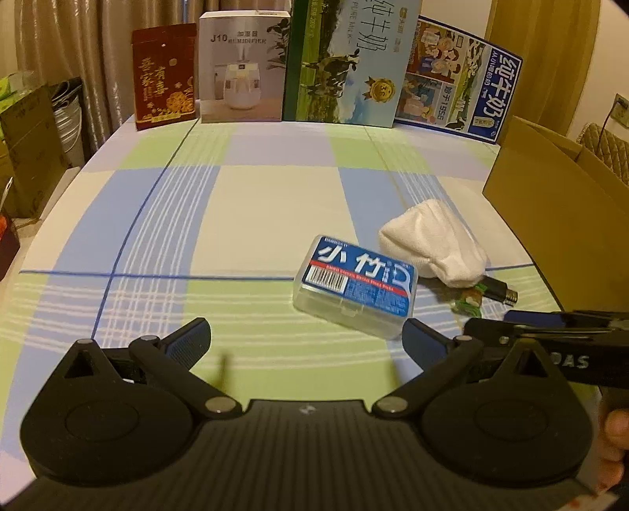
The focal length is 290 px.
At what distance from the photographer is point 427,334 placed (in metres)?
0.113

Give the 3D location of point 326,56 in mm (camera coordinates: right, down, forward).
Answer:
(30, -298, 383)

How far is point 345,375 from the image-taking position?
0.180 m

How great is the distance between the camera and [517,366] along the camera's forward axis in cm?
7.0

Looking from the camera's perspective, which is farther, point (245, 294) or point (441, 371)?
point (245, 294)

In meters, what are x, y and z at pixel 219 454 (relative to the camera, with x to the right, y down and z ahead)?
(-0.017, 0.039, 0.044)

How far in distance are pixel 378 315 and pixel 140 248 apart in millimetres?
207

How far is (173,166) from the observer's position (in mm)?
331

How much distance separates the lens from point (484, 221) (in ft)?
1.060

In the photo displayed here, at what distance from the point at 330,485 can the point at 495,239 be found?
0.348m

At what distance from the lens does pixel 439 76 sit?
449 millimetres

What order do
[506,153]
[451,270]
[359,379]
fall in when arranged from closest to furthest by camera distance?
[359,379], [451,270], [506,153]

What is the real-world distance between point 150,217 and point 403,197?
28.1 cm

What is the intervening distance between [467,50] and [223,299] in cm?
59.1

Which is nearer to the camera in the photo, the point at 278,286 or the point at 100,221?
the point at 278,286

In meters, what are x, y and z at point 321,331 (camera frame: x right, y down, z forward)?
(0.010, 0.058, 0.203)

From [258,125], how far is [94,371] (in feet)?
1.448

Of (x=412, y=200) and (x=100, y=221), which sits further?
(x=412, y=200)

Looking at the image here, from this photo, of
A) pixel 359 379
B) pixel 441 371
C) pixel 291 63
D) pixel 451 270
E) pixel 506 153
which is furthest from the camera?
pixel 291 63

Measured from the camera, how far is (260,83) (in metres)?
0.401

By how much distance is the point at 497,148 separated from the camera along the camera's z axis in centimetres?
53.8

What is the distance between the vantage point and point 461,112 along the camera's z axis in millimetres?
502

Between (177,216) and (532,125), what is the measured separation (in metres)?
0.455
